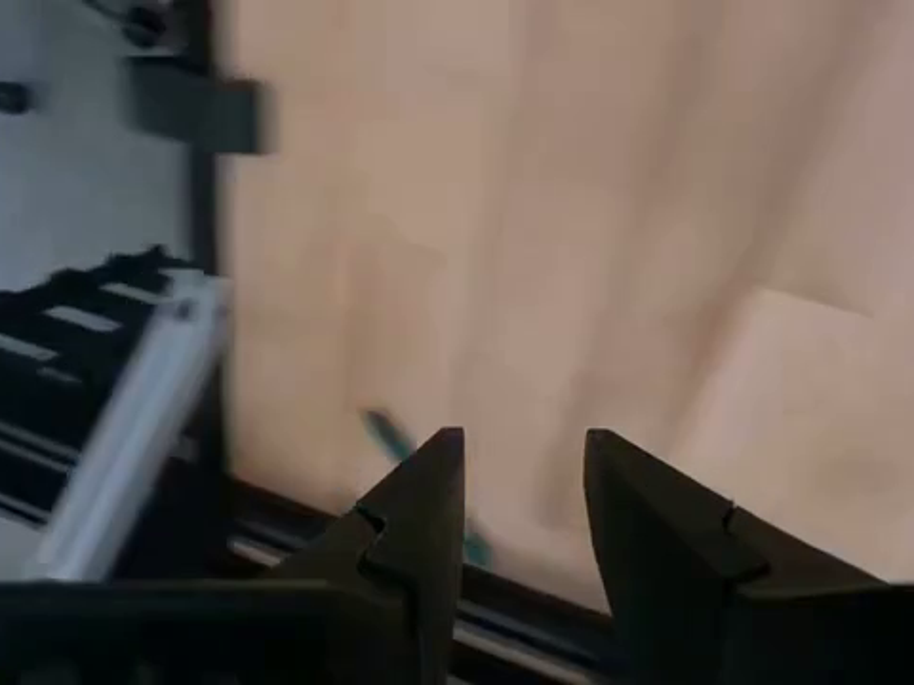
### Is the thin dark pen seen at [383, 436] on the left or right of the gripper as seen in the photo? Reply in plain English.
Hmm, left.

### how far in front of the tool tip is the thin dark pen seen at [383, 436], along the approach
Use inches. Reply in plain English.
5.5 inches along the approach axis.

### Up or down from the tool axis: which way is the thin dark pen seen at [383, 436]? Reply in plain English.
Shift down.

